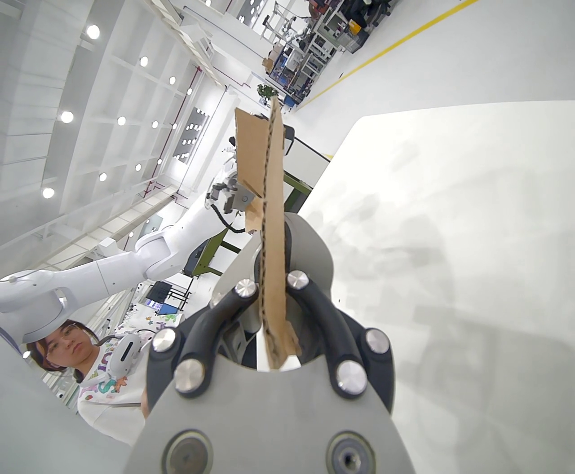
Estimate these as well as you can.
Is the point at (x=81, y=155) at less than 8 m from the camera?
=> Yes
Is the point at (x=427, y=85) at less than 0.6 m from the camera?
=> No
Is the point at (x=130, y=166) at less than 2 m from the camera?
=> No
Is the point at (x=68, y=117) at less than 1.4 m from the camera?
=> No
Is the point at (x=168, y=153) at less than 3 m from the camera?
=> No
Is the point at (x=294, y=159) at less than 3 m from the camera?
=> Yes
